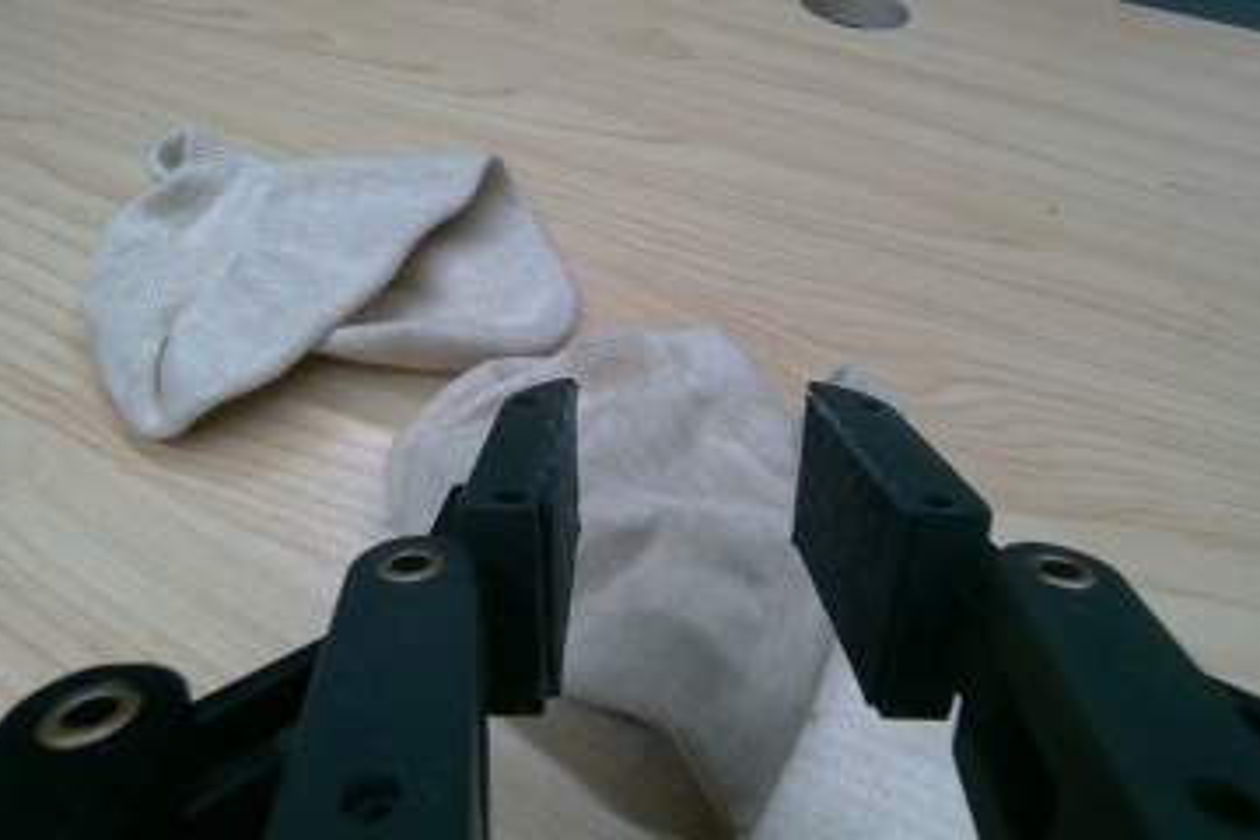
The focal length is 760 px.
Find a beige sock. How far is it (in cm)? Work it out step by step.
Position in the image: (358, 257)
Endpoints: (84, 303), (524, 203)
Span in the image = sqrt((524 - 84)^2 + (303 - 203)^2) = 451 px
Physical span ≈ 10.5 cm
Distance from the camera = focal length * physical span / span in the image = 760 * 10.5 / 451 = 17.7 cm
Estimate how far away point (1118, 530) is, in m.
0.162
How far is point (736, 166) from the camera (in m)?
0.245
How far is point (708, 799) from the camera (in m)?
0.122
